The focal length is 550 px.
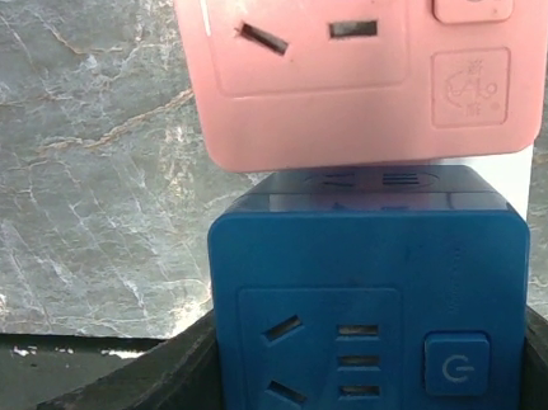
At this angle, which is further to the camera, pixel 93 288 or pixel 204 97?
pixel 93 288

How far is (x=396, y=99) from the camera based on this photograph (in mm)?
91

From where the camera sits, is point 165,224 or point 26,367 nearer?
point 165,224

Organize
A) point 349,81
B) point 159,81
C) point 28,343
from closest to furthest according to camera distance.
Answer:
point 349,81 → point 159,81 → point 28,343

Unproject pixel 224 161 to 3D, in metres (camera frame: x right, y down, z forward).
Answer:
(-0.008, -0.007, 0.099)

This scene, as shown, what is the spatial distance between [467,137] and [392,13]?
0.96 inches

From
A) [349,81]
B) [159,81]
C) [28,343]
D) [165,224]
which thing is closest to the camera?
[349,81]

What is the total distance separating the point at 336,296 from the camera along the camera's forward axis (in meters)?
0.100

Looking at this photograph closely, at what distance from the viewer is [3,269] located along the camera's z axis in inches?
8.77

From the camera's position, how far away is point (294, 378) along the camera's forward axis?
0.345ft

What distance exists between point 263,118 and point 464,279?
0.045 meters

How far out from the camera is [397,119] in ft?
0.302

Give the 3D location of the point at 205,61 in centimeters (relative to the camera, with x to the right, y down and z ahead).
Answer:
(-1.0, -2.3, 9.2)

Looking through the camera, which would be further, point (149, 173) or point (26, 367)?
point (26, 367)

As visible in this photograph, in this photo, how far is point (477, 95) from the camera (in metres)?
0.088

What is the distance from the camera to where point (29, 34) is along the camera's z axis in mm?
183

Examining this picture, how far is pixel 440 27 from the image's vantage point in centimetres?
8.4

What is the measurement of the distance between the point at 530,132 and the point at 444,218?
0.070 feet

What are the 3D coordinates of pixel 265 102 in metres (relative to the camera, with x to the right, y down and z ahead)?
(-0.001, -0.017, 0.094)

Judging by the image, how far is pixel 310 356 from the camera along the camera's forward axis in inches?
4.08

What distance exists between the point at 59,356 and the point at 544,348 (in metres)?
0.201

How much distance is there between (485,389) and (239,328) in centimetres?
4.8
